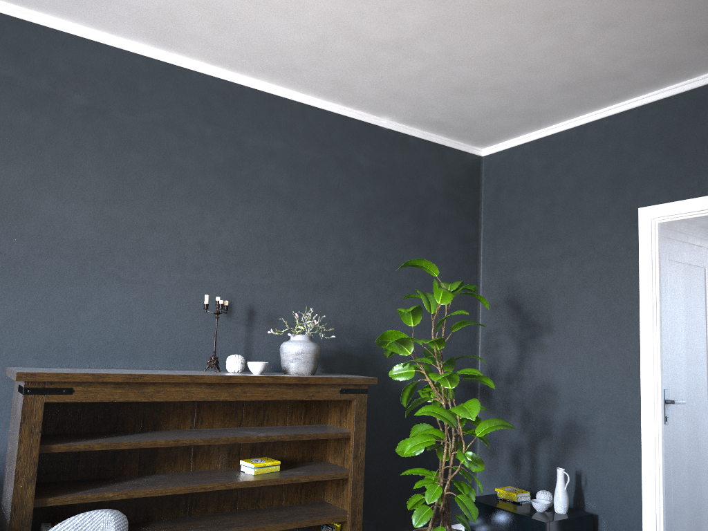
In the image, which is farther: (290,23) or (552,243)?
(552,243)

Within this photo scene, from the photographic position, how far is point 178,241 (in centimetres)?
354

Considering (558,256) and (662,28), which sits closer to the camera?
(662,28)

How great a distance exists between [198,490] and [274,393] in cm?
61

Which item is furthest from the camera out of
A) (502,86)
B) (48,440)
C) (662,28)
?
(502,86)

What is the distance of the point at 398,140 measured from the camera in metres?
4.53

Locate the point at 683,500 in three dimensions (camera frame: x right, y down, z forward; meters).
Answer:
(2.04, 1.40, 3.79)

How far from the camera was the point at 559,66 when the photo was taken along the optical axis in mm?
3534

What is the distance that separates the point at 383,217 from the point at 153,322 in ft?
5.85

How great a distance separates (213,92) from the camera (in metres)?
3.73

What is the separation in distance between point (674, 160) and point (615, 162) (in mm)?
391

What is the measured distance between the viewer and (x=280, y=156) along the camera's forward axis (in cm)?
396

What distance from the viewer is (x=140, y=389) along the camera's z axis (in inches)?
116

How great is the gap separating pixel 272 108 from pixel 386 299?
151cm

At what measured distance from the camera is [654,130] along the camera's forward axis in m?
3.80

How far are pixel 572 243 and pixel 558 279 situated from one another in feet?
0.88

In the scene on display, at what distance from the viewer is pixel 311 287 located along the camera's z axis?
4.01m

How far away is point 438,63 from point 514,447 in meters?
2.72

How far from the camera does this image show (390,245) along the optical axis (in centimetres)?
441

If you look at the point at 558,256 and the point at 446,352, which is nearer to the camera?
the point at 558,256

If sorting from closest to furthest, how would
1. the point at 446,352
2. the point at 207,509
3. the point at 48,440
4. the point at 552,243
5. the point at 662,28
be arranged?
the point at 48,440, the point at 662,28, the point at 207,509, the point at 552,243, the point at 446,352

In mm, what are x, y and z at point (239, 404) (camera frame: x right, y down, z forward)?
(-677, 766, 3625)

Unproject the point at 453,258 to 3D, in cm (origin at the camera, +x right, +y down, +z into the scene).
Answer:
(77, -13, 475)
